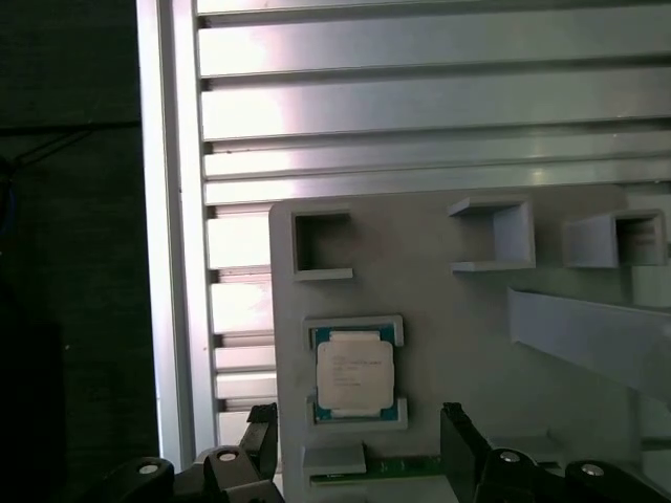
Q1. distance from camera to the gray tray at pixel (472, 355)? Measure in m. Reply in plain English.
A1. The estimated depth of the gray tray at pixel (472, 355) from the camera is 0.250 meters.

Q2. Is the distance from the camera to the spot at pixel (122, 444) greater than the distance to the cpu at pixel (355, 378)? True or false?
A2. true

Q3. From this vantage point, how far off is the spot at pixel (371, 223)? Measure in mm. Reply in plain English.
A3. Looking through the camera, the spot at pixel (371, 223) is about 252 millimeters away.

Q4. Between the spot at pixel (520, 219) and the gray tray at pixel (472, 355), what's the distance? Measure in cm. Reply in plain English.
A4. The spot at pixel (520, 219) and the gray tray at pixel (472, 355) sit about 8.8 centimeters from each other.

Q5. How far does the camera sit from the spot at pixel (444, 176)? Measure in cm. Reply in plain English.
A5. Along the camera's viewing axis, the spot at pixel (444, 176) is 25.8 centimeters out.

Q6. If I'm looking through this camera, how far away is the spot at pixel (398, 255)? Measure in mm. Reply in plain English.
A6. Along the camera's viewing axis, the spot at pixel (398, 255) is 251 millimeters out.

